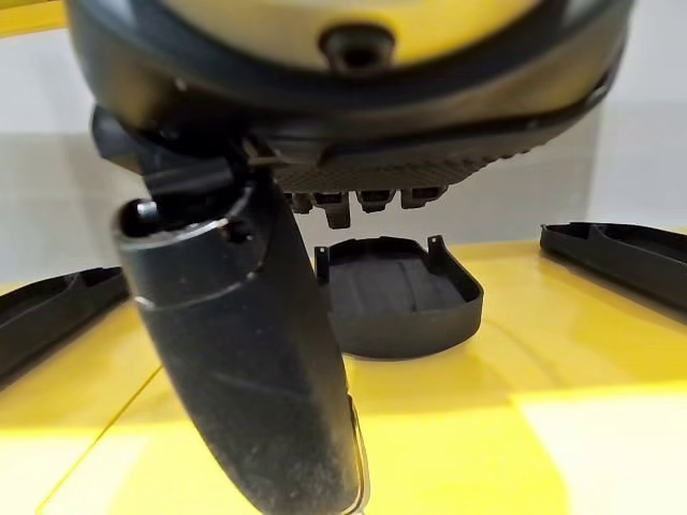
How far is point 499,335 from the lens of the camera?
28.0 centimetres

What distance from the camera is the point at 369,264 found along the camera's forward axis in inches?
17.45

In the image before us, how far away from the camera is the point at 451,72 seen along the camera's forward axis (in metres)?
0.05

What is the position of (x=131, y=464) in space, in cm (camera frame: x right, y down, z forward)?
(-12.6, 11.7, 19.3)

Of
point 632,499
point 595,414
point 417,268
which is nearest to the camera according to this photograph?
point 632,499

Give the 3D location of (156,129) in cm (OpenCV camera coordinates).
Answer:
(-3.1, -2.3, 5.4)

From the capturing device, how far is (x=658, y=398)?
19.7 centimetres

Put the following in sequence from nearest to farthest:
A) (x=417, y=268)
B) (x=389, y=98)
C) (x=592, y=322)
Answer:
(x=389, y=98) < (x=592, y=322) < (x=417, y=268)

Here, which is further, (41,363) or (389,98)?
(41,363)

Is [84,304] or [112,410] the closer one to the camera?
[112,410]

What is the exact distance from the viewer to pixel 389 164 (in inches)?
2.50

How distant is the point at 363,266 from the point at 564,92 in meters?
0.39

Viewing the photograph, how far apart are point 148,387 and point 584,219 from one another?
0.66m

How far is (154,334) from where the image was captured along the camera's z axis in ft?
0.20

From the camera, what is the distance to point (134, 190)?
21.23 inches

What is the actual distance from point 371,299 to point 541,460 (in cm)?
20.4

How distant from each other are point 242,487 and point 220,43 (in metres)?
0.08

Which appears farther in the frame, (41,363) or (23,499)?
(41,363)

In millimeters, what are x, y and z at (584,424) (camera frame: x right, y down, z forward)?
(140, 90, 186)

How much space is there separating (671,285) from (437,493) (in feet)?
0.88

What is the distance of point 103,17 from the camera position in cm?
4.1

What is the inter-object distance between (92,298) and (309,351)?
0.39 metres

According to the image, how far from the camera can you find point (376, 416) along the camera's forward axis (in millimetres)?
211
